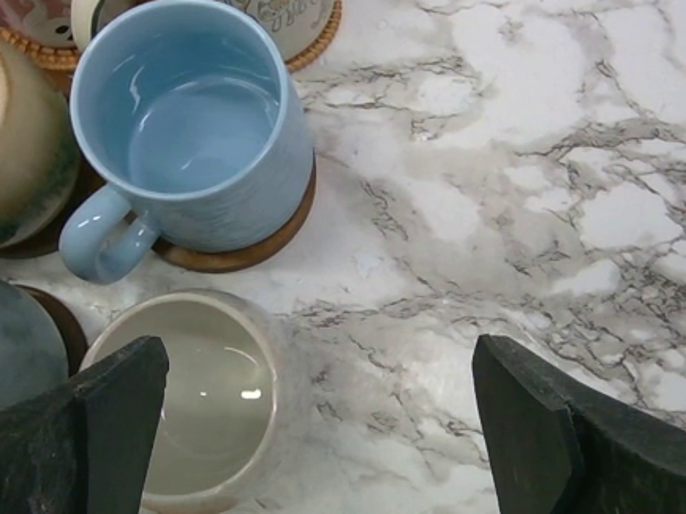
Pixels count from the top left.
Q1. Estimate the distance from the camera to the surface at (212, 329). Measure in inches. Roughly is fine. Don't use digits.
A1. Eleven inches.

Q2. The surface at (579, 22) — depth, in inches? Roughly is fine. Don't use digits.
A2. Fifteen inches.

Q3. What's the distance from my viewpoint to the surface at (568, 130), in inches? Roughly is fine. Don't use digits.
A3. Fourteen inches.

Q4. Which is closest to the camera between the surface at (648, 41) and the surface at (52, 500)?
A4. The surface at (52, 500).

